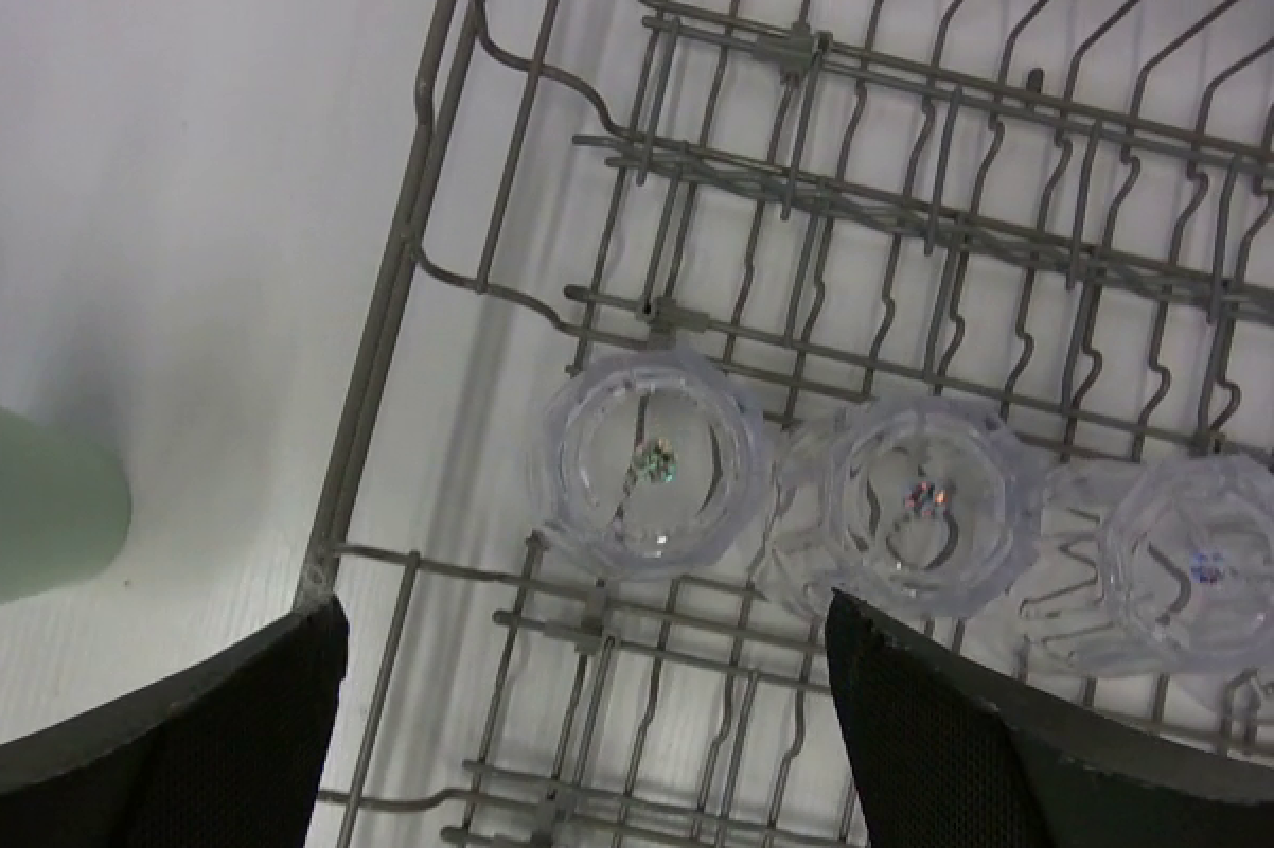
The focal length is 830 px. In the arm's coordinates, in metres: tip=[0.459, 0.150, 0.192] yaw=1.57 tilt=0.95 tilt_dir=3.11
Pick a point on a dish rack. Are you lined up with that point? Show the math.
Dish rack: at (988, 196)
Where the gripper would land if lowered vertically: (567, 593)
Error right in the image: about 0.175 m
Error up in the image: about 0.162 m
Image right, in the arm's axes = (cos(yaw), sin(yaw)) = (cos(1.57), sin(1.57)) = (0.001, 1.000)
Image up, in the arm's axes = (-sin(yaw), cos(yaw)) = (-1.000, 0.001)
Move = error right * image right + error up * image up = 0.175 * (0.001, 1.000) + 0.162 * (-1.000, 0.001) = (-0.162, 0.175) m
Target = tip + move = (0.459, 0.150) + (-0.162, 0.175) = (0.297, 0.325) m
Length of the move = sqrt((-0.162)^2 + 0.175^2) = 0.238 m
Lined up (within 0.02 m)? 0.238 >= 0.02, so no
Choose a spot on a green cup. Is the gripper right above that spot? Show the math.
Green cup: at (24, 507)
Where the gripper would land if lowered vertically: (567, 593)
Error right in the image: about -0.166 m
Error up in the image: about 0.028 m
Image right, in the arm's axes = (cos(yaw), sin(yaw)) = (cos(1.57), sin(1.57)) = (0.001, 1.000)
Image up, in the arm's axes = (-sin(yaw), cos(yaw)) = (-1.000, 0.001)
Move = error right * image right + error up * image up = -0.166 * (0.001, 1.000) + 0.028 * (-1.000, 0.001) = (-0.028, -0.166) m
Target = tip + move = (0.459, 0.150) + (-0.028, -0.166) = (0.431, -0.016) m
Length of the move = sqrt((-0.028)^2 + (-0.166)^2) = 0.168 m
Lined up (within 0.02 m)? 0.168 >= 0.02, so no
